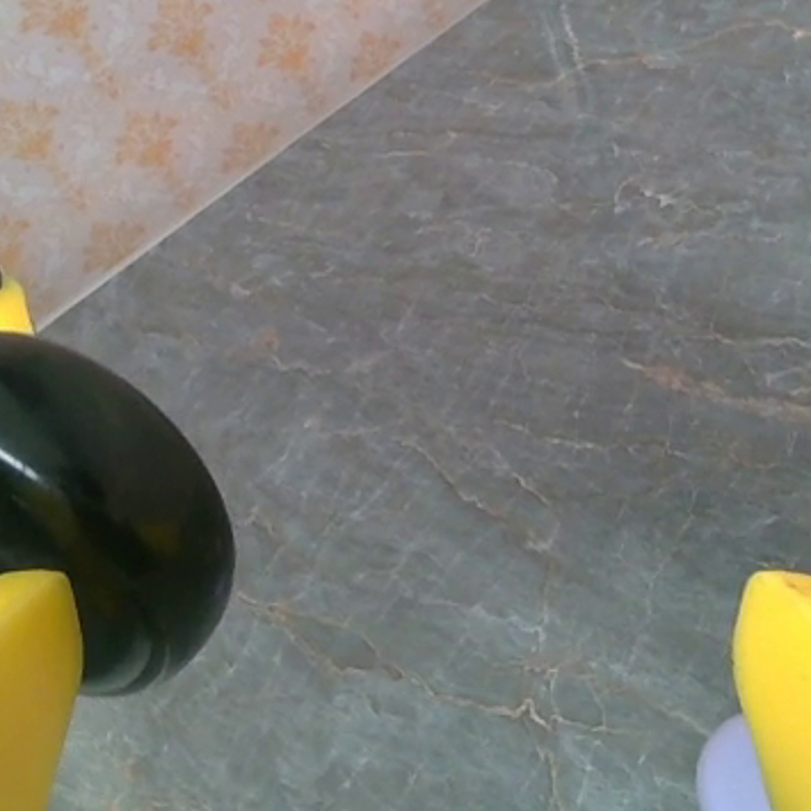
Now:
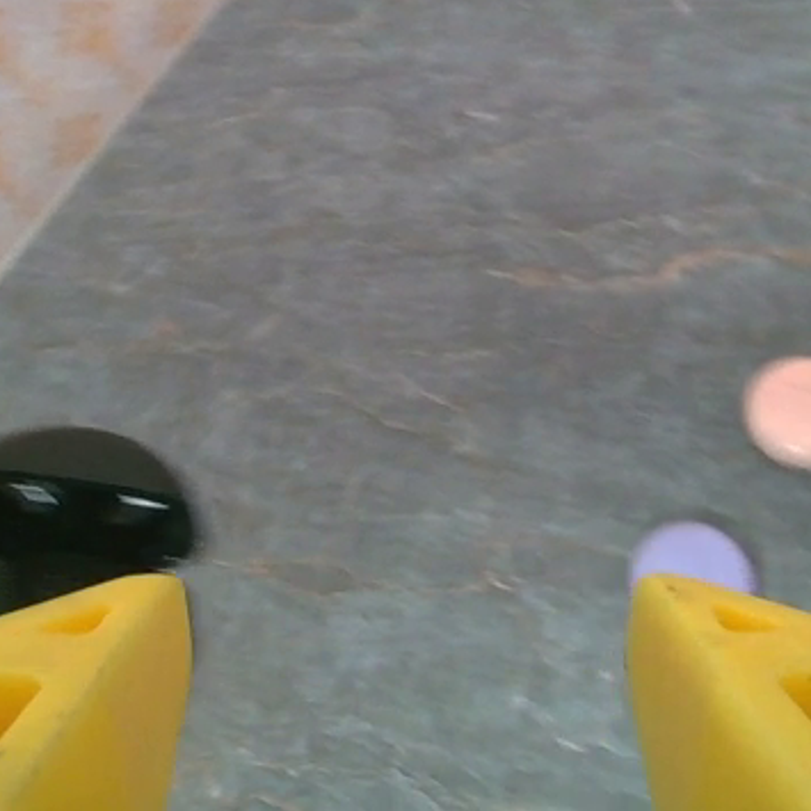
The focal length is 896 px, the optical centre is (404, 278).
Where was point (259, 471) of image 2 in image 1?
[313, 510]
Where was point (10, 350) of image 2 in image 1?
[120, 326]
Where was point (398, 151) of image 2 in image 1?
[557, 215]
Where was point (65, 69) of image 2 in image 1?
[257, 78]
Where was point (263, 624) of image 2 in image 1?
[265, 679]
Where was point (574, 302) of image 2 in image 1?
[712, 416]
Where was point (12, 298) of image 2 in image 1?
[140, 278]
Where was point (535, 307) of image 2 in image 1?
[665, 410]
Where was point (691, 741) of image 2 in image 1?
on the gripper
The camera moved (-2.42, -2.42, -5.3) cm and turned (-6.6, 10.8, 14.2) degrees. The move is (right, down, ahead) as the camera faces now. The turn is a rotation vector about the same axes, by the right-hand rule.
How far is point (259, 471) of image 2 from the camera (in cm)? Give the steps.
In image 1: (313, 510)
Lens distortion: small
Corrected for the turn = (313, 510) rotated by (6.6, -10.8, -14.2) degrees = (192, 445)
Shift in x = 192 - 259 = -67 px
Pixels from centre = 192 - 404 = -212 px
Depth = (focal length * move right - pixels from centre * move ahead) / shift = (896 * (-2.42) - (-212) * (-5.3)) / (-67) = (-2168.32 - 1123.6) / (-67) = -3291.92 / (-67) = 49.1 cm
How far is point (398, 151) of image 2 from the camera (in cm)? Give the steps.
In image 1: (557, 215)
Lens distortion: small
Corrected for the turn = (557, 215) rotated by (6.6, -10.8, -14.2) degrees = (356, 97)
Shift in y = 97 - 151 = -54 px
Pixels from centre = 97 - 278 = -181 px
Depth = (focal length * move down - pixels from centre * move ahead) / shift = (896 * (-2.42) - (-181) * (-5.3)) / (-54) = (-2168.32 - 959.3) / (-54) = -3127.62 / (-54) = 57.9 cm
